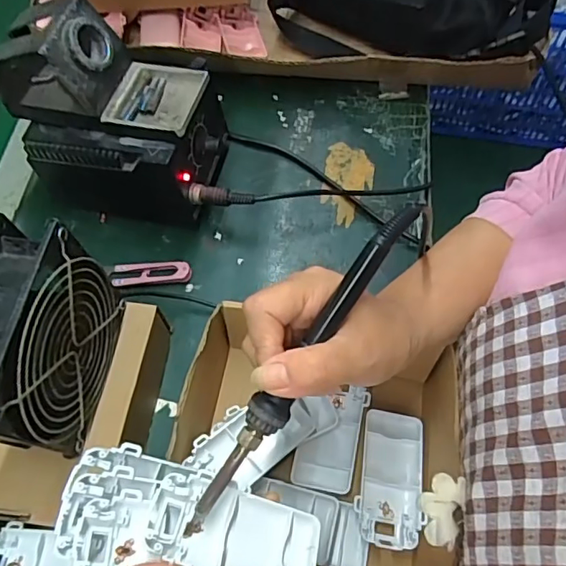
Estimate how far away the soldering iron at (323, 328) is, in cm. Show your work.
Opposite edges: (405, 206), (185, 535)
Physical size across the line of sight ≈ 21.3 cm
Size in pixels = sqrt((405 - 185)^2 + (535 - 206)^2) = 396 px
Focal length ≈ 510 px
Distance from the camera = focal length * physical size / size in pixels = 510 * 21.3 / 396 = 27.4 cm
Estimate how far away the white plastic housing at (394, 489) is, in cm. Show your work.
Opposite edges: (390, 412), (389, 550)
Physical size across the line of sight ≈ 10.2 cm
Size in pixels = sqrt((390 - 389)^2 + (550 - 412)^2) = 138 px
Distance from the camera = focal length * physical size / size in pixels = 510 * 10.2 / 138 = 37.7 cm
